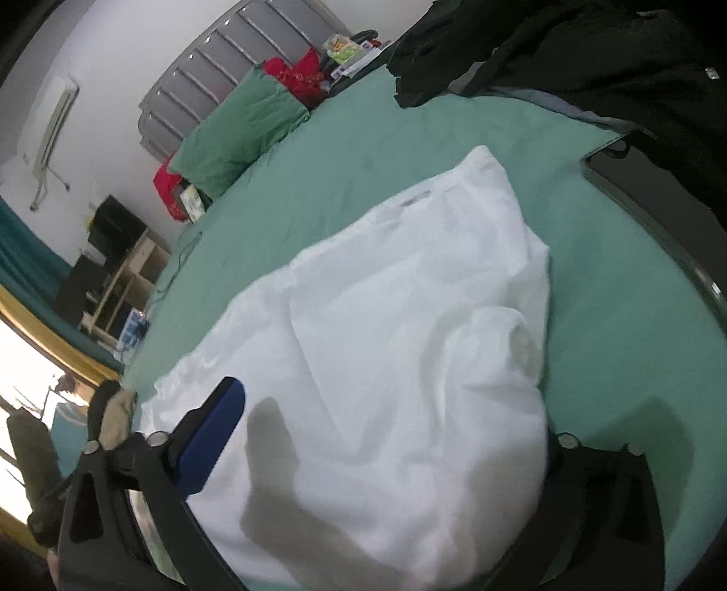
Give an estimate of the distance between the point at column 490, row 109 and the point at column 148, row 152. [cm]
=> 203.5cm
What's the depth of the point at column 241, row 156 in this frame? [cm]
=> 95.2cm
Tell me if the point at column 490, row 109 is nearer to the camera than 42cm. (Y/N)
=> Y
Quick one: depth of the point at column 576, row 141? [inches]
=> 5.1in
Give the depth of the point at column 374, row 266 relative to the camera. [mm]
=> 178mm
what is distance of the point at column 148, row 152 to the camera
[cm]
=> 126.2cm
